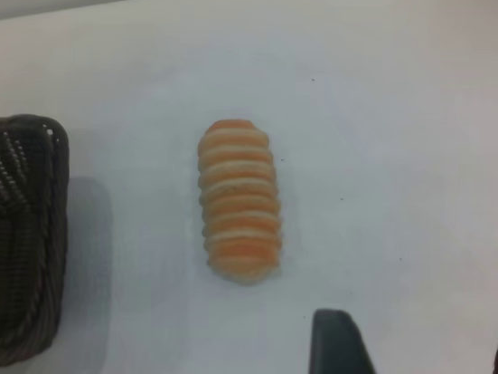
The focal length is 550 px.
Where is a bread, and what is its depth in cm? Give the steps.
Pixel: (239, 200)
Edge pixels: (202, 204), (277, 197)
Apparent size = √((277 - 202)² + (204 - 197)²) = 75 px
Actual size ≈ 6.1 cm
Distance = focal length · actual size / apparent size = 550 · 6.1 / 75 = 44.7 cm
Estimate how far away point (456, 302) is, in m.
0.400
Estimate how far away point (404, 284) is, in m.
0.412
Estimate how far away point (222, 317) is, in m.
0.420
